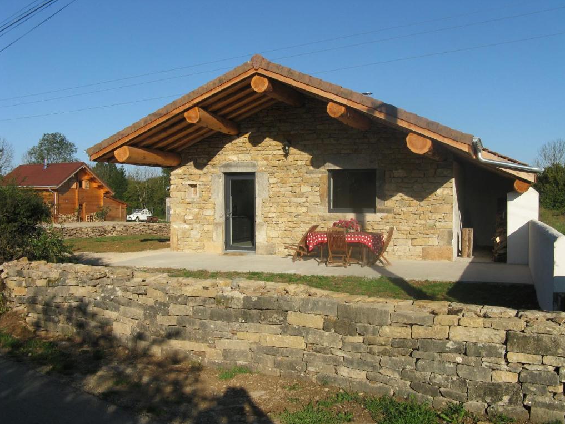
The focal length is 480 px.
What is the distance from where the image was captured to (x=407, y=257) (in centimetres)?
1006

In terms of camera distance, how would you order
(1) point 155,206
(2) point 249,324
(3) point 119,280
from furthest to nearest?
(1) point 155,206 → (3) point 119,280 → (2) point 249,324

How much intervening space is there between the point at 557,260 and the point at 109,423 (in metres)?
4.45

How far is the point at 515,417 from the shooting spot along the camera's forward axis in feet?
11.8

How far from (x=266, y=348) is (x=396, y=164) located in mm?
6389

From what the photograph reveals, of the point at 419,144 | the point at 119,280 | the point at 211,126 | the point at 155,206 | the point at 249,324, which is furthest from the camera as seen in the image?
the point at 155,206

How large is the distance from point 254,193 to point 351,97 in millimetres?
4135

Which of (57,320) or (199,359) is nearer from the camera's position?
(199,359)

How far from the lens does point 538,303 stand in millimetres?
6451

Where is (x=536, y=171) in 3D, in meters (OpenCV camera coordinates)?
(4.63, -0.74, 8.74)

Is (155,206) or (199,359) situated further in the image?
(155,206)

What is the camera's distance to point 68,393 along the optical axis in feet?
15.1

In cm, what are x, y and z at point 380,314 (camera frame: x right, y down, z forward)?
(86, 91, 422)

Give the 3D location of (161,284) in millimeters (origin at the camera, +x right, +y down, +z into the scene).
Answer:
(-1418, 845, 5604)

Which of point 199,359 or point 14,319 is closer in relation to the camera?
point 199,359

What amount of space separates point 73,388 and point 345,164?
7336mm

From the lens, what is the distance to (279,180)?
11172 millimetres

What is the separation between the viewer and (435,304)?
13.8 ft

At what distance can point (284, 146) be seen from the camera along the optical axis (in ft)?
35.9

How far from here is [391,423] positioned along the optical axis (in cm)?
363

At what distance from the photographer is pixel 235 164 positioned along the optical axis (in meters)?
11.6

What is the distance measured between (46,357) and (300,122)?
7.23 metres

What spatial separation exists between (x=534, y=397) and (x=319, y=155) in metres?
7.78
